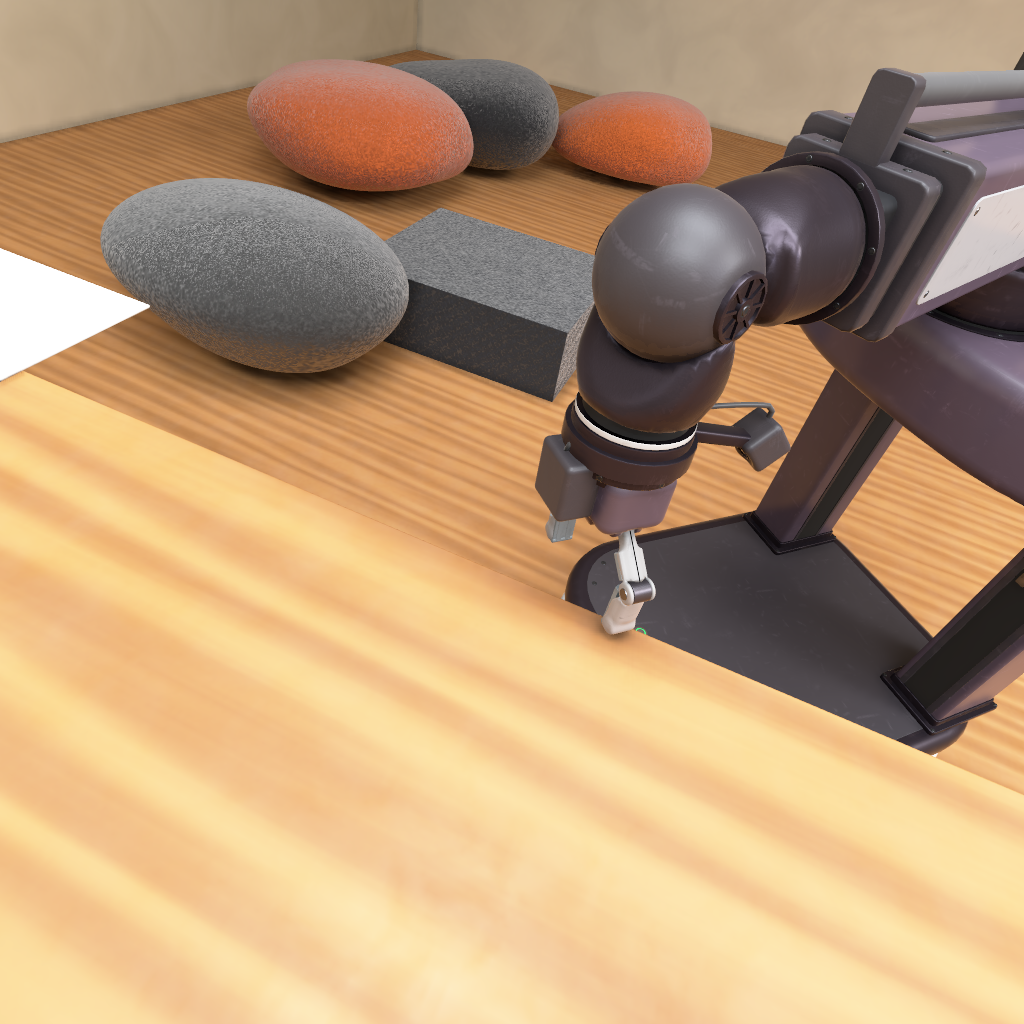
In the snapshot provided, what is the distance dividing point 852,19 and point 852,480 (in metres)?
4.309

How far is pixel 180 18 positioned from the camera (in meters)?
3.126

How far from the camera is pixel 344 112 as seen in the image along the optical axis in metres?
2.339

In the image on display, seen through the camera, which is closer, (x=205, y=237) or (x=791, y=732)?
(x=791, y=732)

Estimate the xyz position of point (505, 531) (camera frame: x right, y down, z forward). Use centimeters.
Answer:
(-1.5, 4.4, 147.4)

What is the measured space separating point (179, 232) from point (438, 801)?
5.220 ft

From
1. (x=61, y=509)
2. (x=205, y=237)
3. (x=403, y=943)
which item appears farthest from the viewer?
(x=205, y=237)

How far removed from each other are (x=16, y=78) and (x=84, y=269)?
1280mm

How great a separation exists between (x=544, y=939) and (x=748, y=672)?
765mm

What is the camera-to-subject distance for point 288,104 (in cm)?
236.7

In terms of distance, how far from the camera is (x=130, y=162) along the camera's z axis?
266.7 cm

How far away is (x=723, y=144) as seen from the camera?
13.877 feet

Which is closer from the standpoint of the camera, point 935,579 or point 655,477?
point 655,477

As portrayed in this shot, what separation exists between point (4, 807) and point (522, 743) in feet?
0.743

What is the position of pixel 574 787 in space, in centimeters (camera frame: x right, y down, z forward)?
(3.0, 13.4, 31.9)

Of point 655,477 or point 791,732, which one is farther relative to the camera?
point 791,732

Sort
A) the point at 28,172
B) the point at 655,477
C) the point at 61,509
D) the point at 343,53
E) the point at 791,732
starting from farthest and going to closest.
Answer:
the point at 343,53
the point at 28,172
the point at 61,509
the point at 791,732
the point at 655,477

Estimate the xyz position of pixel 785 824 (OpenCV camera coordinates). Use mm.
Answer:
(133, 152, 320)

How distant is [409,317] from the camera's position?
1879mm

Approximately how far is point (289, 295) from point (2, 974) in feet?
4.604

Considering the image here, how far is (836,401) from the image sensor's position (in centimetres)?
98.8

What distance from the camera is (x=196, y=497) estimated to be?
0.419 m

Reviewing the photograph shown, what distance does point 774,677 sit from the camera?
37.74 inches
